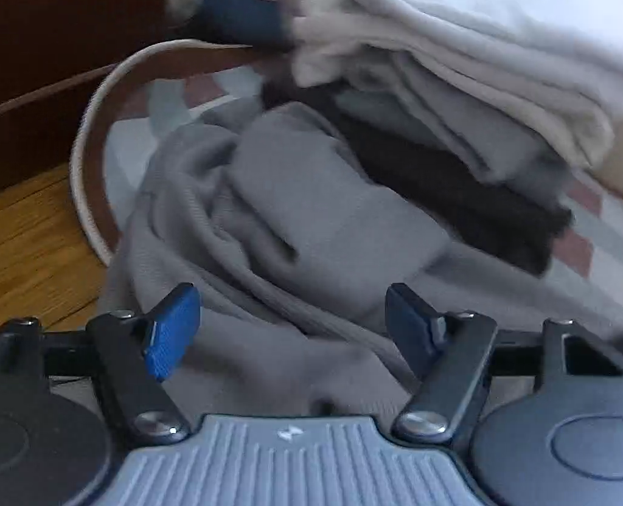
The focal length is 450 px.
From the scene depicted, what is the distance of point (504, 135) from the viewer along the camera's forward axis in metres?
0.274

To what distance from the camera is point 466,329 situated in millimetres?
95

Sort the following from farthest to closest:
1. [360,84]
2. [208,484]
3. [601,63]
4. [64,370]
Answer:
[360,84] > [601,63] > [64,370] > [208,484]

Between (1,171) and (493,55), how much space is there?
390 millimetres

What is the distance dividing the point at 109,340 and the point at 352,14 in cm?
28.9

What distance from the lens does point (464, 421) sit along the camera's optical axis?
0.221 feet

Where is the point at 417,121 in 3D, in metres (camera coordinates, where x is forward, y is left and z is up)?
(0.313, -0.077, 0.093)

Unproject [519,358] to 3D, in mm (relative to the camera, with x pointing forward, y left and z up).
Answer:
(92, -46, -25)

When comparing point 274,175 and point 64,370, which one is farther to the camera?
point 274,175

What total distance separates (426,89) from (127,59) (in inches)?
9.74

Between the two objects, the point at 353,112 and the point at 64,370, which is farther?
the point at 353,112

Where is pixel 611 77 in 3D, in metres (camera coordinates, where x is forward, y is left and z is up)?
(0.221, -0.188, 0.100)

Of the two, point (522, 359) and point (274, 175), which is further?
point (274, 175)

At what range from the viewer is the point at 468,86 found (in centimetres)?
27.4

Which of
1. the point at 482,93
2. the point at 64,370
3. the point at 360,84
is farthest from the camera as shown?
the point at 360,84

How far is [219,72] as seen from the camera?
503 mm

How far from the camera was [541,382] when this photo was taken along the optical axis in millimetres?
73

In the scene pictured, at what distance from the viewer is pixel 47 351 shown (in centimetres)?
8.2

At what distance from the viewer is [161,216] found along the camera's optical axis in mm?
257

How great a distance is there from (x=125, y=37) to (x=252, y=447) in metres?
0.391

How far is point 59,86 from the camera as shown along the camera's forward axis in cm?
32.2

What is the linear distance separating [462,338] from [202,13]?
1.865ft

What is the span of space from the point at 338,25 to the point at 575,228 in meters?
0.376
